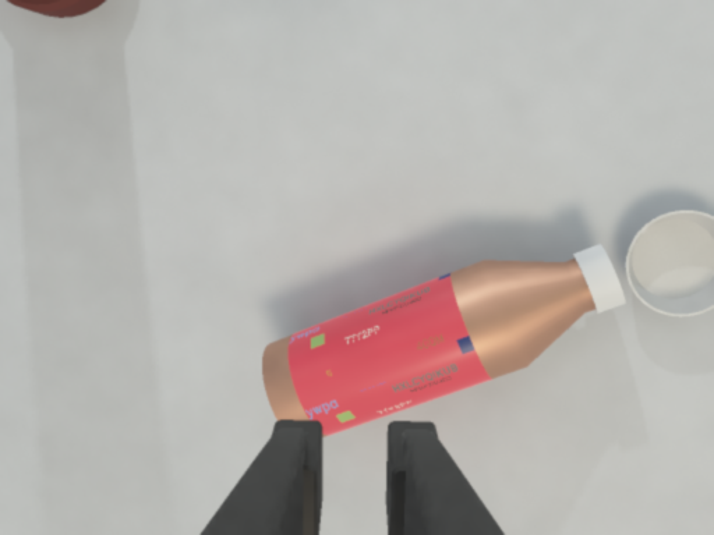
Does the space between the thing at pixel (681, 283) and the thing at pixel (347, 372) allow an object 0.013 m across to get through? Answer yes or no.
no
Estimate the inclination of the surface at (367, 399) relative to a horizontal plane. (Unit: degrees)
22
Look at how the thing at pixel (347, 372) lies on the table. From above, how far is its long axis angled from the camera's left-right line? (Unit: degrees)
24
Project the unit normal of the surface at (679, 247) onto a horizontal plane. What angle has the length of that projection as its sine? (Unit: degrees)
0
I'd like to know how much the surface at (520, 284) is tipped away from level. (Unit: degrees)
44
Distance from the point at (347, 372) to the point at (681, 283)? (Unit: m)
0.171
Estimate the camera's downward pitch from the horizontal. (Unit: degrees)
76
